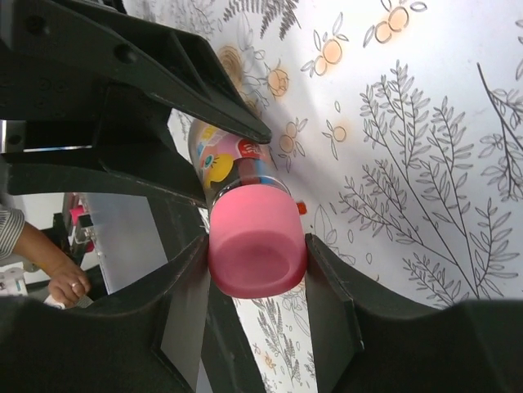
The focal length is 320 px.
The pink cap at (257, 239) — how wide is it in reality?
~3.8 centimetres
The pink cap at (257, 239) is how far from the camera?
~12.3 centimetres
